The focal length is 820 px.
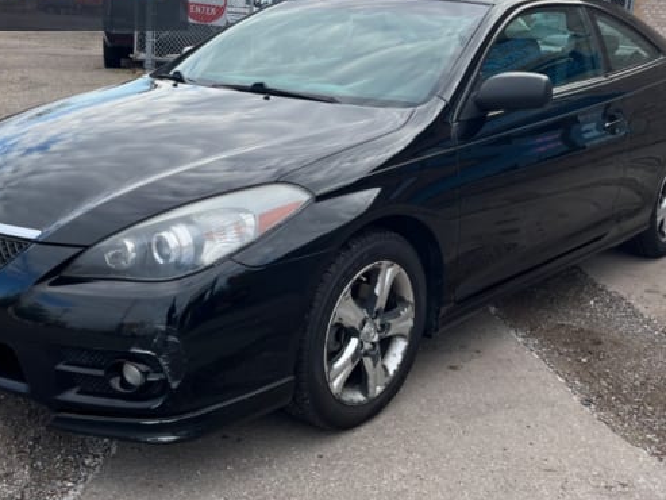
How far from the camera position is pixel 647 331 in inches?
163

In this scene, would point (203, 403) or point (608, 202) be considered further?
point (608, 202)

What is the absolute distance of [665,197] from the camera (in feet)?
16.6

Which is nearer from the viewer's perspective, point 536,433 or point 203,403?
point 203,403

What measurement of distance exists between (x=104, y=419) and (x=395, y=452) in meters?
1.04

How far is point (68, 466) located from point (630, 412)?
2155 mm

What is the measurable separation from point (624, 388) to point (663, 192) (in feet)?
6.36

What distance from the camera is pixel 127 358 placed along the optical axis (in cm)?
237

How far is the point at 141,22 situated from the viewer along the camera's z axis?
13.8 meters

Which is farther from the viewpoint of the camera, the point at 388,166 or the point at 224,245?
the point at 388,166

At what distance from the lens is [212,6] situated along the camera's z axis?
13808mm

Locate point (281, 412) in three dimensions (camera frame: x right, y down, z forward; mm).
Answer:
(-191, 604, 3039)

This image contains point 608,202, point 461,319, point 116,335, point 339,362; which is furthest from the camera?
point 608,202

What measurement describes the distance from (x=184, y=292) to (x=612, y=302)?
9.52ft

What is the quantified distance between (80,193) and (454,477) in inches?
61.2

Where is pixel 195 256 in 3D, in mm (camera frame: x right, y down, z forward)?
(-409, 18, 2412)

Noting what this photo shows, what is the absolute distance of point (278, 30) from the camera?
4.04 m

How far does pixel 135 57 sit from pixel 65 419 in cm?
1297

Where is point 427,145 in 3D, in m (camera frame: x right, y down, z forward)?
(0.35, -0.39, 3.08)

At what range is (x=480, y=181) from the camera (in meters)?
3.31

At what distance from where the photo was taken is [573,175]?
3.89 meters

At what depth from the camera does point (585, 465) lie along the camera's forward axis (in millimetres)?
2903

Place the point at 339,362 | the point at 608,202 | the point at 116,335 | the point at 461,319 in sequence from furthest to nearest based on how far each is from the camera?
the point at 608,202 > the point at 461,319 > the point at 339,362 > the point at 116,335
